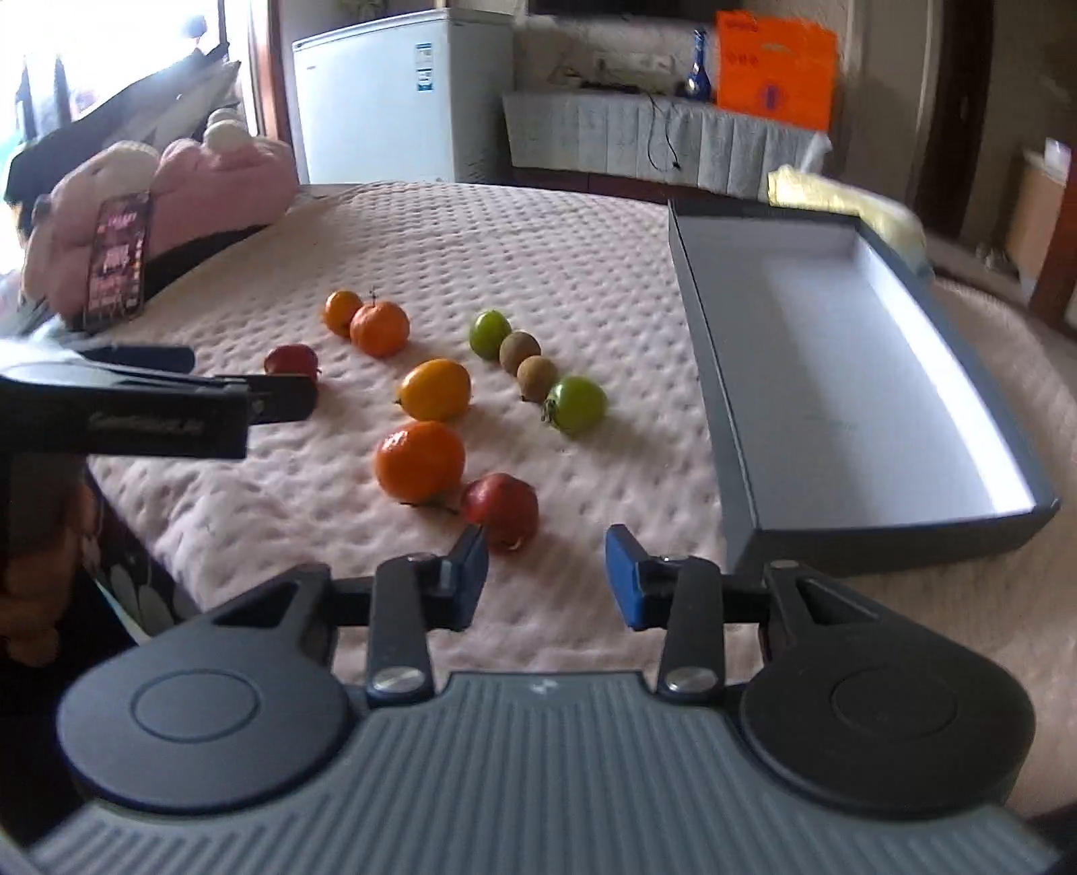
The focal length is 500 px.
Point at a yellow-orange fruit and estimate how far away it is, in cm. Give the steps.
Location: (435, 389)
Endpoints: (400, 386), (471, 393)
Size in the image = sqrt((471 - 400)^2 + (393 - 386)^2) = 71 px
Real size ≈ 3.8 cm
Depth = focal length * real size / size in the image = 500 * 3.8 / 71 = 26.8 cm
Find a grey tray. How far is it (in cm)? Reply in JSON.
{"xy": [734, 431], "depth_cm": 18.9}
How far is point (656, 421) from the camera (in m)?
0.265
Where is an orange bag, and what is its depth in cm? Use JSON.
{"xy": [775, 68], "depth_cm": 124.2}
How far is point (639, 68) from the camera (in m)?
1.775
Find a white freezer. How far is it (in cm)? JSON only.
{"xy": [377, 95], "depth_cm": 163.2}
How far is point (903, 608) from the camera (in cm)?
16.6
